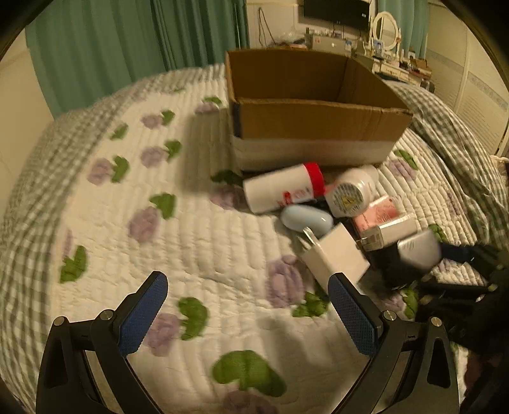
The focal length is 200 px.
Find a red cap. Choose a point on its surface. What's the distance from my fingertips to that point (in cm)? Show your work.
Where the fingertips would meet: pixel (246, 269), depth: about 13.1 cm
Red cap: pixel (313, 170), depth: about 17.4 cm
Ahead = object depth - fingertip depth = 17.4 - 13.1 = 4.3 cm
Right of the fingertips: about 6.4 cm
Down from the fingertips: about -8.0 cm
Straight-line distance = sqrt(ahead^2 + right^2 + down^2) = sqrt(4.3^2 + 6.4^2 + (-8.0)^2) = 11.1 cm
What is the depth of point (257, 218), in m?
0.189
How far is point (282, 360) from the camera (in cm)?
11.1
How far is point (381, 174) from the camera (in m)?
0.232
